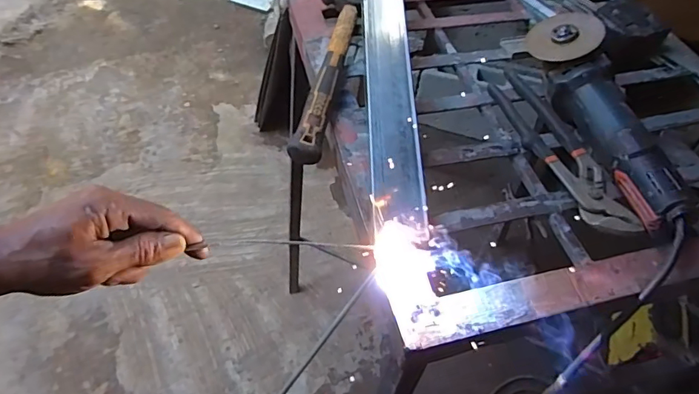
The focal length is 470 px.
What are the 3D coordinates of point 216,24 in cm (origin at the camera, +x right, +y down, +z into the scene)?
(-60.6, -78.6, 216.6)

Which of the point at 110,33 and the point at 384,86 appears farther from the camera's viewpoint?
the point at 110,33

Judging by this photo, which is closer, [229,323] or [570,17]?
[570,17]

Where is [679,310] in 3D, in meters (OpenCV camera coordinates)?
(0.800, 0.274, 1.136)

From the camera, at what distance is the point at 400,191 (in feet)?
1.461

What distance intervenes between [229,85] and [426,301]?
1.701 metres

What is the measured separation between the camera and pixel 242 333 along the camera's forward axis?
1288mm

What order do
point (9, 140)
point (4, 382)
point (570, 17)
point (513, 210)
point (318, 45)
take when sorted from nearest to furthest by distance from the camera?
point (513, 210) → point (570, 17) → point (318, 45) → point (4, 382) → point (9, 140)

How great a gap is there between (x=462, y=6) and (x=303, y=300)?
0.904 m

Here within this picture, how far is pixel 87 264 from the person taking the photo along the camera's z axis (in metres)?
0.335

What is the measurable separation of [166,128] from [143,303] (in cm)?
68.7

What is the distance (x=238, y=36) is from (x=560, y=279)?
1990mm

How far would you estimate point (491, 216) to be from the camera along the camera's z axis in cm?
45.7

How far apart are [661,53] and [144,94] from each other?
5.720ft

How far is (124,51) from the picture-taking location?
79.71 inches

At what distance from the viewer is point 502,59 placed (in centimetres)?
62.5

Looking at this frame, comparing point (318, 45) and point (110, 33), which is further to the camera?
point (110, 33)

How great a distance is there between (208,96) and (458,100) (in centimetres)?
151.3

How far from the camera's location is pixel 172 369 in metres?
1.222

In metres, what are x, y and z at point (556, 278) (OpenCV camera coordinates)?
(0.186, 0.073, 0.422)

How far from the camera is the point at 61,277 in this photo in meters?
0.332

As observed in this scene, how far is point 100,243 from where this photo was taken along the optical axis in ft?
1.135

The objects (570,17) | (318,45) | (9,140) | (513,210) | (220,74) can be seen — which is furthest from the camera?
(220,74)
